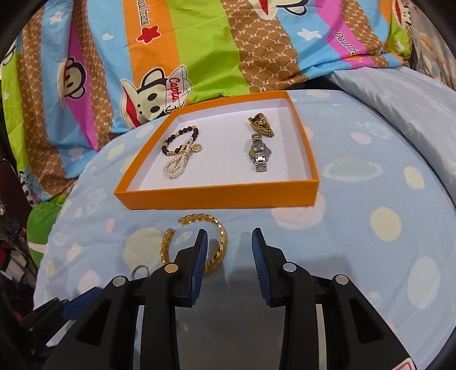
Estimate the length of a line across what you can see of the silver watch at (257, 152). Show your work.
True span ≈ 2.6 cm
Edge pixels: (248, 151), (270, 155)
Apparent span = √((270 − 248)² + (155 − 151)²) = 22 px
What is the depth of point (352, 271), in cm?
9.5
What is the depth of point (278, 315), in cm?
9.2
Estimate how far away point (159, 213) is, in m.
0.18
